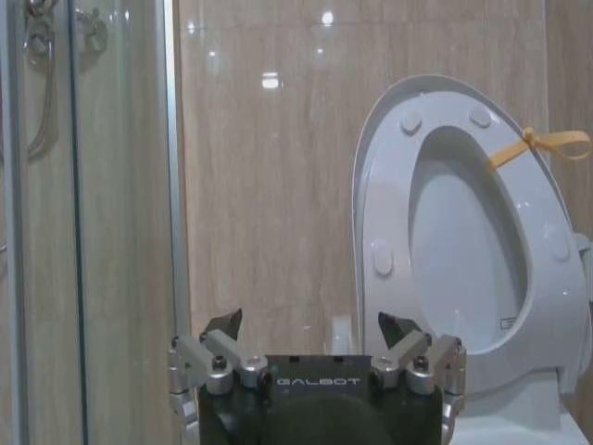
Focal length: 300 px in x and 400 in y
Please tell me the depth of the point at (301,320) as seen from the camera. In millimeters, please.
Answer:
About 783mm.
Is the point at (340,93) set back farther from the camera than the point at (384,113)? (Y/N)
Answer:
Y.
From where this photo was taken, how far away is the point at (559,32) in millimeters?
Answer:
About 817mm.
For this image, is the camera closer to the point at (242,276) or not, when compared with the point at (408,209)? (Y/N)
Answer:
N.
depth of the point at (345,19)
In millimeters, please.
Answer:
About 843mm.
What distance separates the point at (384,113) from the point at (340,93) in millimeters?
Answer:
About 281mm.
